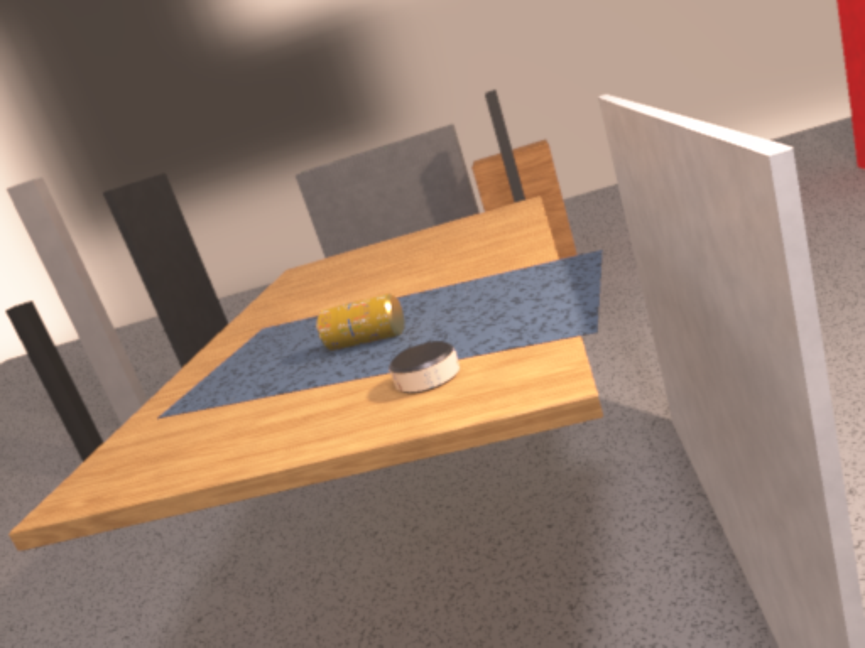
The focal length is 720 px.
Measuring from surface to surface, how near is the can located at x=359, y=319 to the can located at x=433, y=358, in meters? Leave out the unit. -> 0.141
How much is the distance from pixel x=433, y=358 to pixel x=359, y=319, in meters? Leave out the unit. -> 0.245
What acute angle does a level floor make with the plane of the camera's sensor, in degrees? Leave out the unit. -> 73
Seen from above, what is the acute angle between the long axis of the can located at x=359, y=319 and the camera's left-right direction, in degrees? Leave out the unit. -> 11
